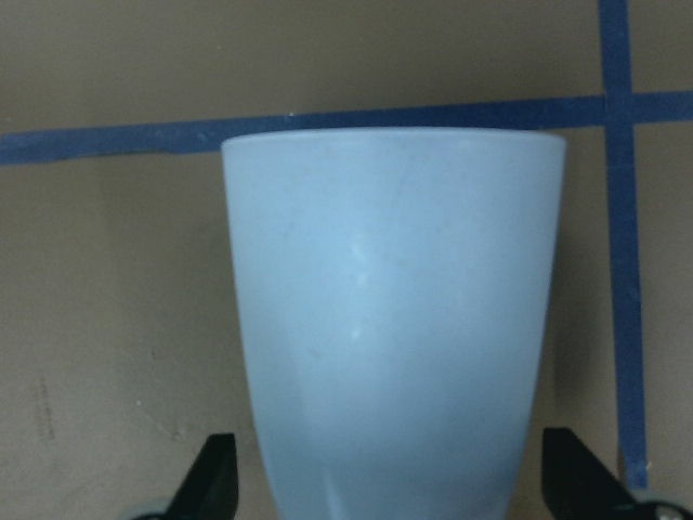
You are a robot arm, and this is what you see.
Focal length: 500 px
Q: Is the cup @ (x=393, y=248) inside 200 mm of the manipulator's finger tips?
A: yes
